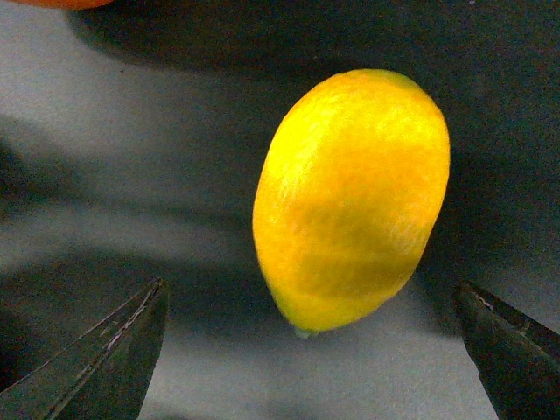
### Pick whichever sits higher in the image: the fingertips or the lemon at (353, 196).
The lemon at (353, 196).

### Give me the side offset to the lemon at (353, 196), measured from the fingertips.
Right: 1.0 centimeters.

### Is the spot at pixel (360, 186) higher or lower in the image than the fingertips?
Higher.

